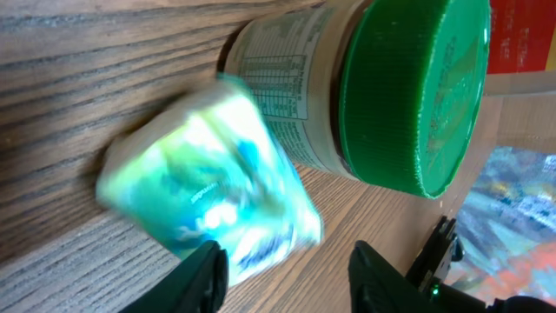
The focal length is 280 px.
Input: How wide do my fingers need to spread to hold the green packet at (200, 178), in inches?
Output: Probably around 2.1 inches.
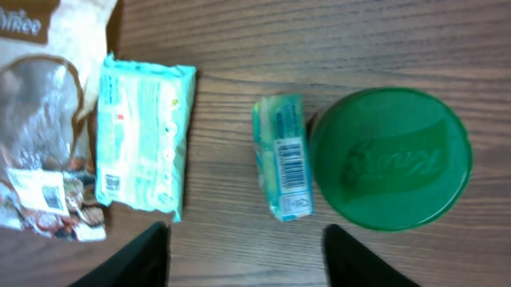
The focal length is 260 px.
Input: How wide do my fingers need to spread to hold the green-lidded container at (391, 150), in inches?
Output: Probably around 2.5 inches.
